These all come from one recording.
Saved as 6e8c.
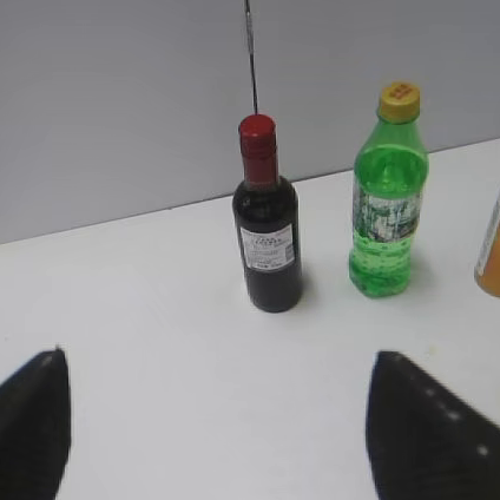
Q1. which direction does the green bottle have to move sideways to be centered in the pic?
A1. left

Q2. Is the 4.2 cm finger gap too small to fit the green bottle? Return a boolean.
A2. True

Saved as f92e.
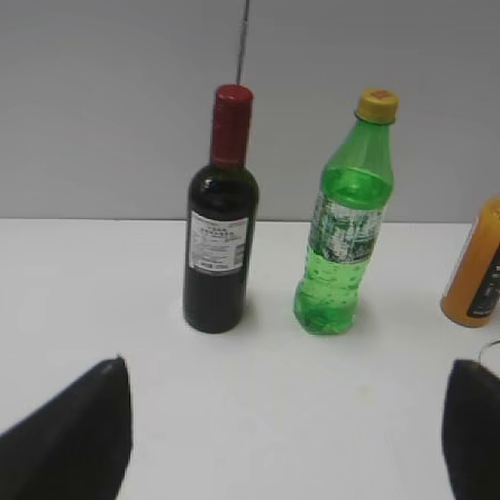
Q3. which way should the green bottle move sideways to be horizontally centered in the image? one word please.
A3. left

